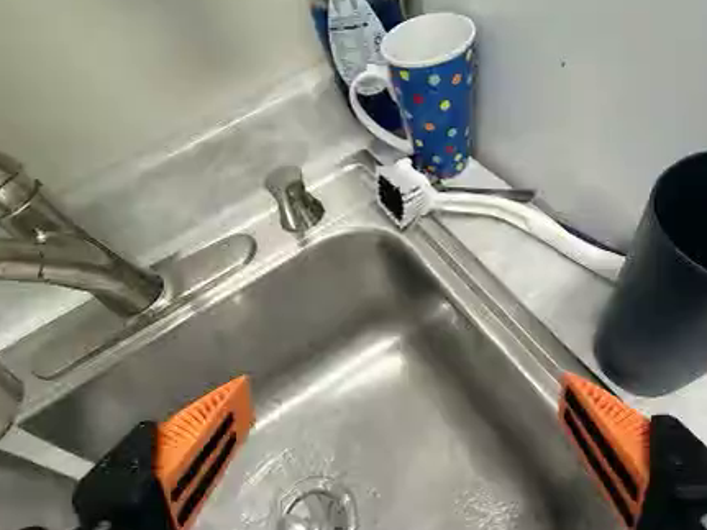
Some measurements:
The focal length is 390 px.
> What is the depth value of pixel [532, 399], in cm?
30.0 cm
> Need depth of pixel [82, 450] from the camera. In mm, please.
461 mm
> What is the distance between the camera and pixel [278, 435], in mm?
532 mm
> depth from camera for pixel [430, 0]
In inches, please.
16.1 in
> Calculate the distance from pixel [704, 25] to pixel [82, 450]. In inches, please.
25.7 in
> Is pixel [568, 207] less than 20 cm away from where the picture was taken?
no
